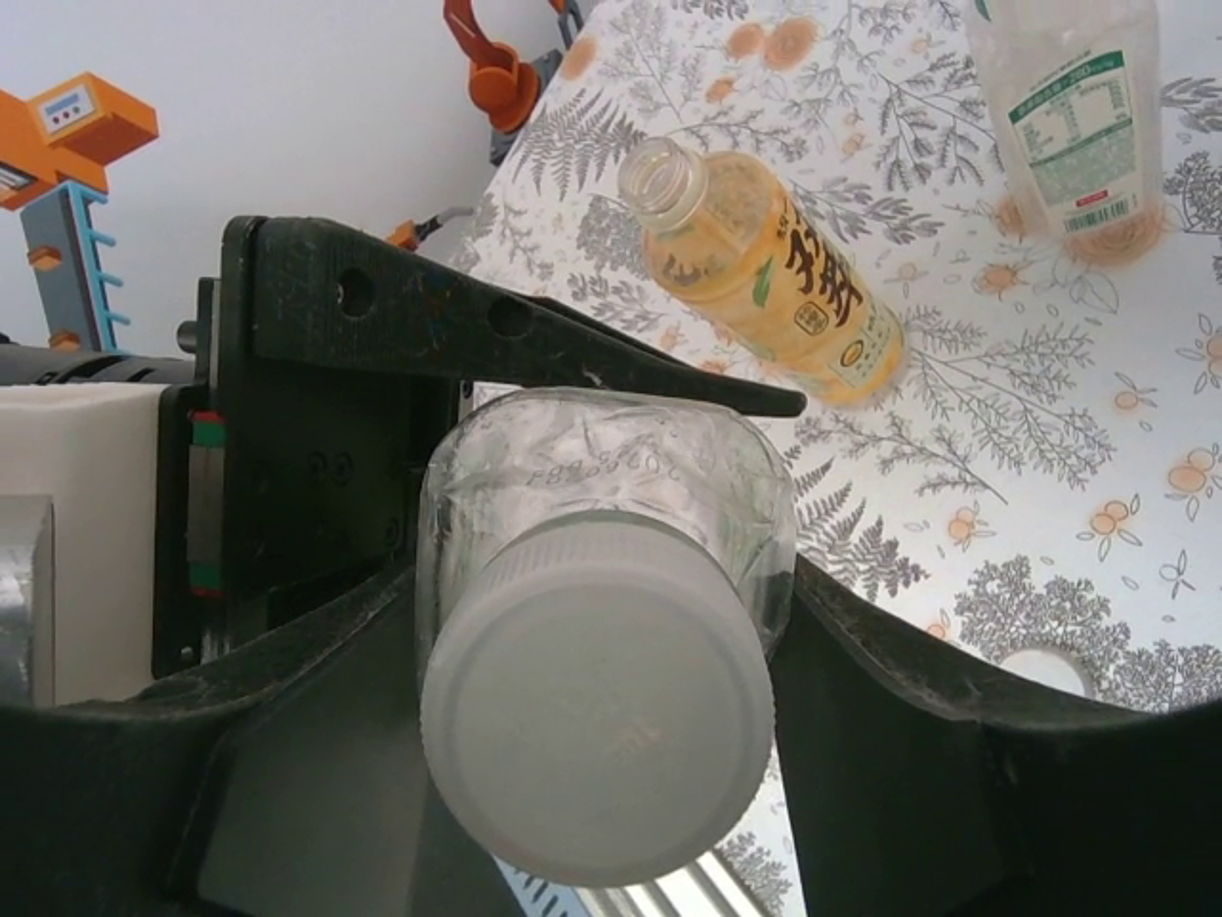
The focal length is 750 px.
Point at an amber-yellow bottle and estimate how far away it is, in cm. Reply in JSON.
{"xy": [732, 249], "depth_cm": 28.4}
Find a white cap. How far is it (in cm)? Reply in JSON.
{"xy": [596, 705], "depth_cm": 8.7}
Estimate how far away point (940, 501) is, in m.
0.384
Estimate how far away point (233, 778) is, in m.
0.062
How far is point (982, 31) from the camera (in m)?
0.279
